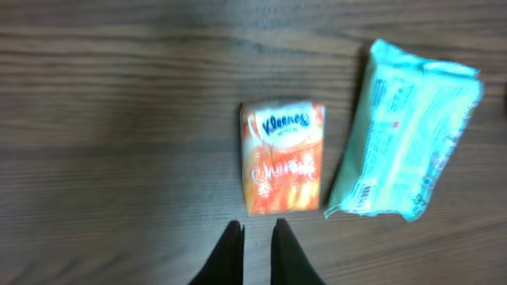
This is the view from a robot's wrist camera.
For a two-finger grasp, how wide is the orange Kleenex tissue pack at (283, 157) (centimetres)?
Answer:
5.3 centimetres
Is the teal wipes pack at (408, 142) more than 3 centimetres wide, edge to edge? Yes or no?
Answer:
Yes
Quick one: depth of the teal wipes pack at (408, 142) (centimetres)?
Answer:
17.7 centimetres
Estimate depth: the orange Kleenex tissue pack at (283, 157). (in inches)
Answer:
6.5 inches
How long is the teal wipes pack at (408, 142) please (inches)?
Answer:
4.6 inches
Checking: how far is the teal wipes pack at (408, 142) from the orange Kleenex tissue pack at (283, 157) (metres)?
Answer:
0.090 metres
